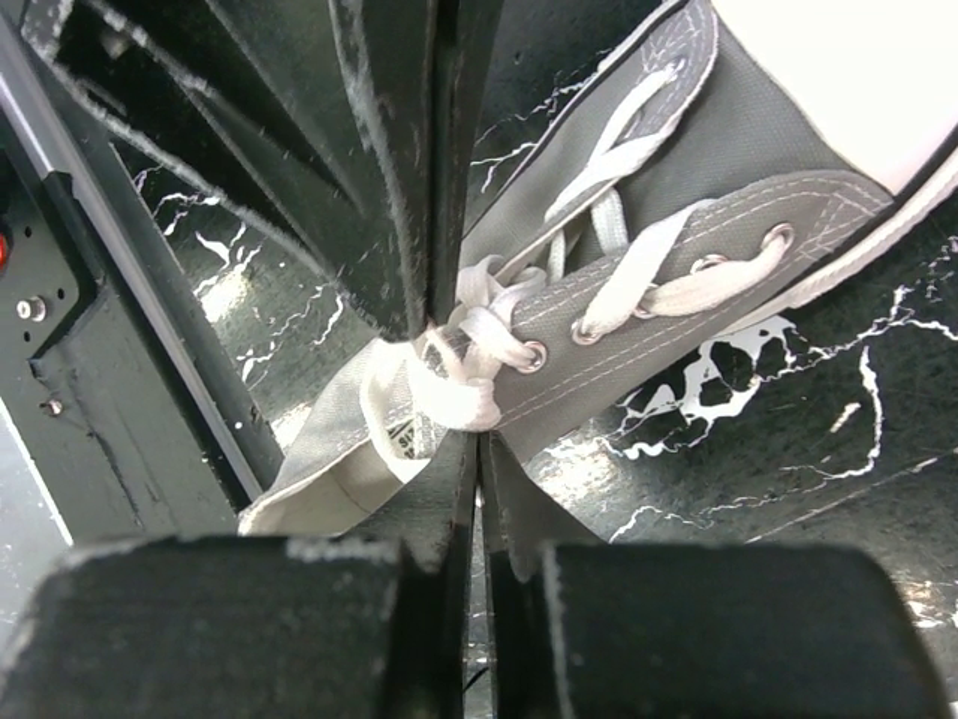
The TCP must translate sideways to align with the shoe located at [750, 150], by 0.066 meters right.
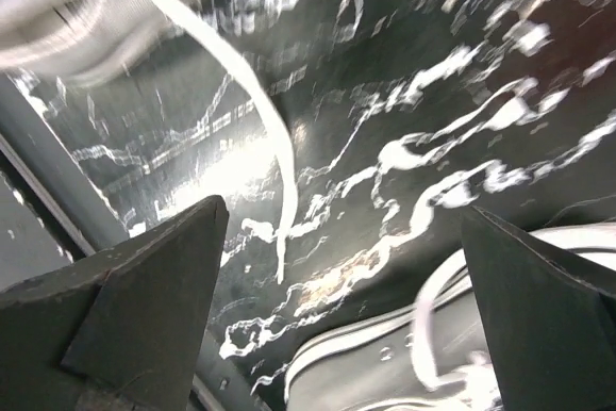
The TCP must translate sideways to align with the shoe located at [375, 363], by 0.020 meters right.
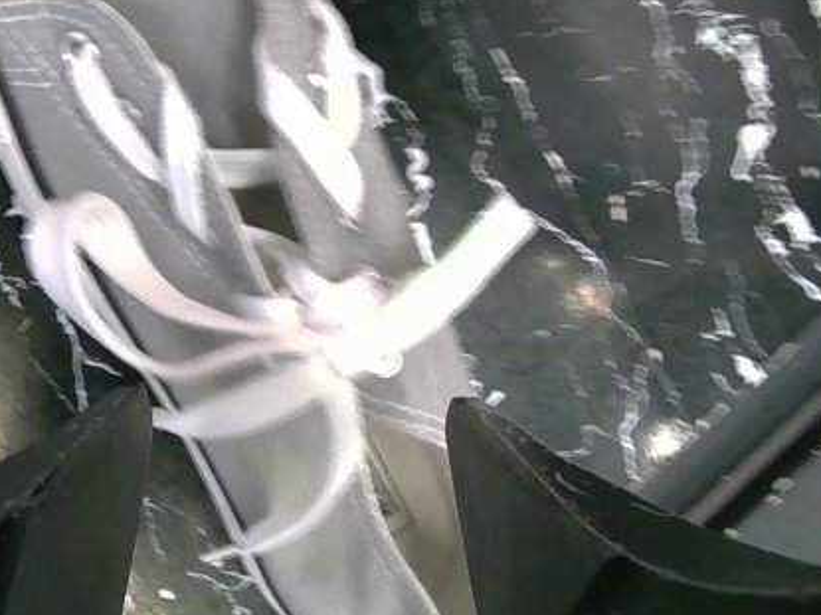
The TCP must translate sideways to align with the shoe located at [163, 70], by 0.031 meters left.
